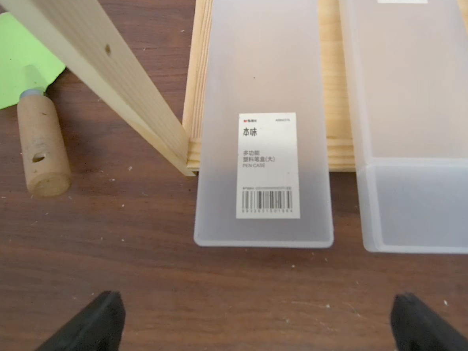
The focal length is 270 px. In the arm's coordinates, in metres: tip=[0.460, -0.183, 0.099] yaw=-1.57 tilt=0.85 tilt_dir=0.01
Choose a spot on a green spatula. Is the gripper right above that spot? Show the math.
Green spatula: pixel (15, 67)
Spot straight below the gripper: (260, 277)
Gap right in the picture ≈ -0.207 m
Gap up in the picture ≈ 0.151 m
Picture right, in the arm's axes = (cos(yaw), sin(yaw)) = (cos(-1.57), sin(-1.57)) = (0.001, -1.000)
Picture up, in the arm's axes = (-sin(yaw), cos(yaw)) = (1.000, 0.001)
Move = gap right × picture right + gap up × picture up = -0.207 × (0.001, -1.000) + 0.151 × (1.000, 0.001) = (0.151, 0.207) m
Goal = tip + move = (0.460, -0.183) + (0.151, 0.207) = (0.611, 0.024) m
Distance to move = √(0.151² + 0.207²) = 0.256 m
Lined up (within 0.02 m)? 0.256 ≥ 0.02, so no
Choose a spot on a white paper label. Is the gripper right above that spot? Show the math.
White paper label: pixel (268, 152)
Spot straight below the gripper: (260, 277)
Gap right in the picture ≈ 0.005 m
Gap up in the picture ≈ 0.060 m
Picture right, in the arm's axes = (cos(yaw), sin(yaw)) = (cos(-1.57), sin(-1.57)) = (0.001, -1.000)
Picture up, in the arm's axes = (-sin(yaw), cos(yaw)) = (1.000, 0.001)
Move = gap right × picture right + gap up × picture up = 0.005 × (0.001, -1.000) + 0.060 × (1.000, 0.001) = (0.060, -0.005) m
Goal = tip + move = (0.460, -0.183) + (0.060, -0.005) = (0.520, -0.188) m
Distance to move = √(0.060² + (-0.005)²) = 0.060 m
Lined up (within 0.02 m)? 0.060 ≥ 0.02, so no
